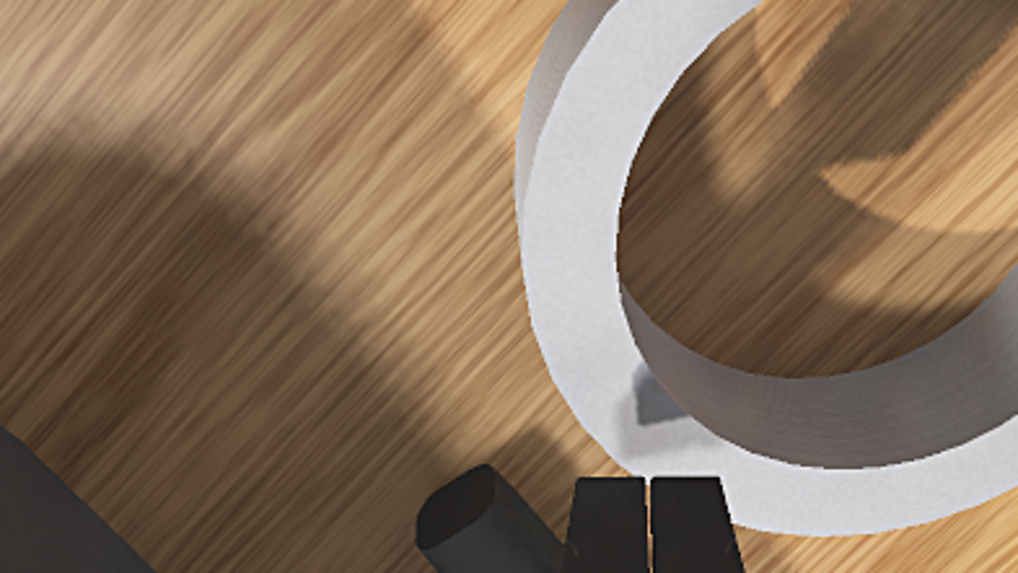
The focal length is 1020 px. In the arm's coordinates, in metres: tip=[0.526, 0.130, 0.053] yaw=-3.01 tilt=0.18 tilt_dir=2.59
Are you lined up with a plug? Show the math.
Plug: pixel (496, 558)
Spot straight below the gripper: (636, 459)
Gap right in the picture ~ -0.020 m
Gap up in the picture ~ -0.024 m
Picture right, in the arm's axes = (cos(yaw), sin(yaw)) = (cos(-3.01), sin(-3.01)) = (-0.991, -0.131)
Picture up, in the arm's axes = (-sin(yaw), cos(yaw)) = (0.131, -0.991)
Move = gap right * picture right + gap up * picture up = -0.020 * (-0.991, -0.131) + (-0.024) * (0.131, -0.991) = (0.017, 0.026) m
Target = tip + move = (0.526, 0.130) + (0.017, 0.026) = (0.543, 0.156) m
Distance to move = sqrt(0.017**2 + 0.026**2) = 0.031 m
Lined up (within 0.02 m)? 0.031 >= 0.02, so no
